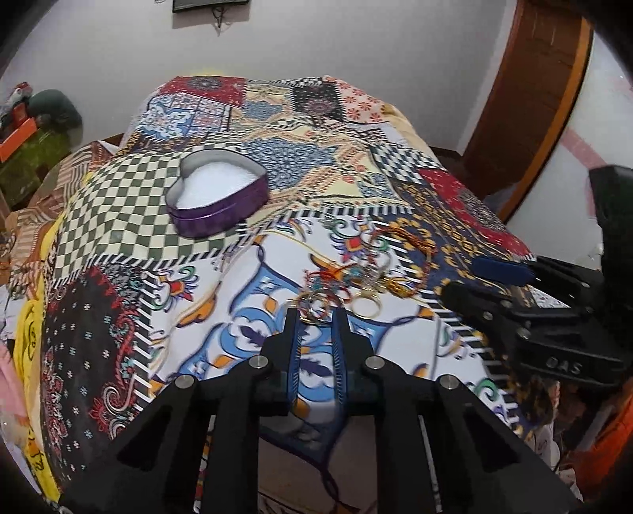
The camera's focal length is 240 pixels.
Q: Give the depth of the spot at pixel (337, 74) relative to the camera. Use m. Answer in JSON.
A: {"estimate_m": 1.177}
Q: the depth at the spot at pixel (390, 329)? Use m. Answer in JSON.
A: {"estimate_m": 0.128}
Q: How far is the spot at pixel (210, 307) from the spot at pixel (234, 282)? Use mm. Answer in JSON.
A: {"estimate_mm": 23}
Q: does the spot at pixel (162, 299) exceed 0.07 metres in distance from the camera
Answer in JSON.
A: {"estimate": true}
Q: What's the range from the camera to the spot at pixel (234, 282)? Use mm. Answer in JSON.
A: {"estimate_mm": 146}
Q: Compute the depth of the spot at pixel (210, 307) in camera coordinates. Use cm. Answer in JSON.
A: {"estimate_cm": 13.8}
